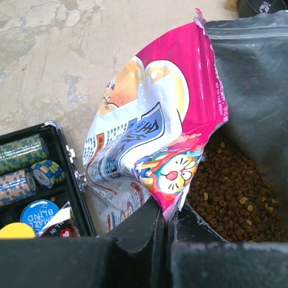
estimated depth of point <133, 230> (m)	0.084
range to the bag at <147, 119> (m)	0.162
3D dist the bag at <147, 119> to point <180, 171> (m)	0.063
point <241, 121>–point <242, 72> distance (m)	0.074
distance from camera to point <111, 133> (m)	0.200
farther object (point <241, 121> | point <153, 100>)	point <241, 121>
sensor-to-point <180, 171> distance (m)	0.106
